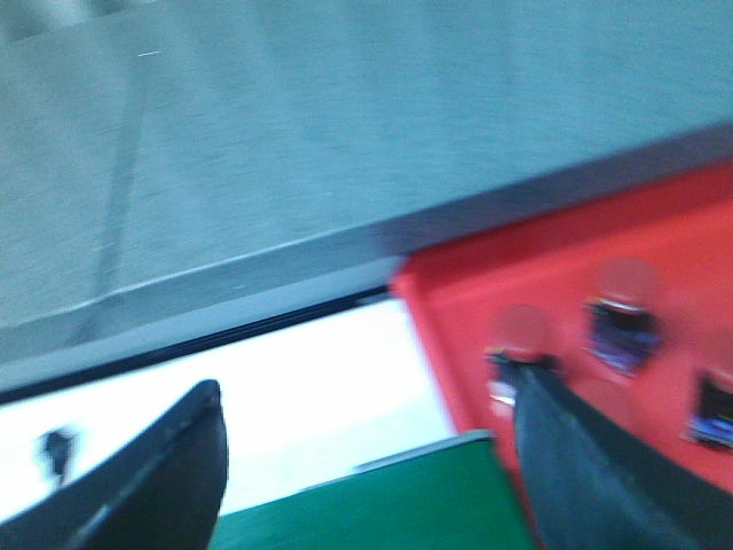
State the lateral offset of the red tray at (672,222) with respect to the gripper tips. Right by 24.8 centimeters
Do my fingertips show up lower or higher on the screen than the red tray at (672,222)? Lower
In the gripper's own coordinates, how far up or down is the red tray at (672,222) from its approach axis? Down by 6.2 centimeters
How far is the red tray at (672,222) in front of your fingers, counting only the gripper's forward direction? Approx. 35.1 centimeters
